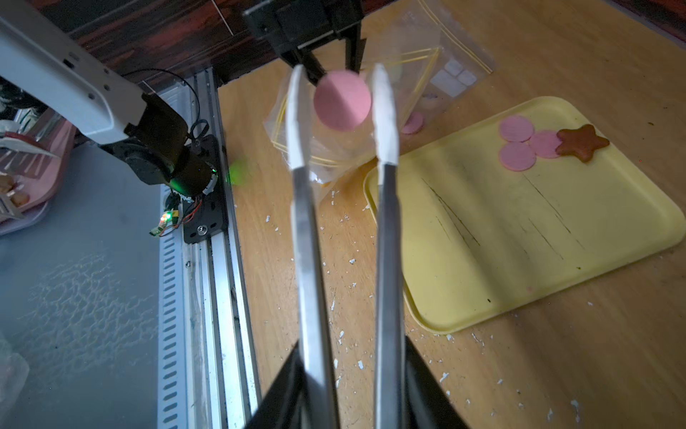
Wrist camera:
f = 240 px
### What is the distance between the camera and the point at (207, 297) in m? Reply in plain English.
0.341 meters, roughly.

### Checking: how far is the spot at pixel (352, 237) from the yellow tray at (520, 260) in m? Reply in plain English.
About 0.200 meters apart.

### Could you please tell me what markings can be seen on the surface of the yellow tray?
The yellow tray has several thin, dark streaks on its surface.

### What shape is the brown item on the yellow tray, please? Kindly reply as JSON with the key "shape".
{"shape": "star"}

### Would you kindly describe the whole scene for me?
A gripper with two long fingers is over a wooden tabletop, with a pink disc visible between its fingertips. A yellow tray holding a few items is to the right, and clear zip bags lie near the top. On the left, a white and black robot arm stands beside a metal rail and a grey surface.

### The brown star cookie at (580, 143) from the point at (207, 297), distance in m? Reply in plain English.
Around 0.535 meters.

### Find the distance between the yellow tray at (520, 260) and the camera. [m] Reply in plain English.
Depth: 0.277 meters.

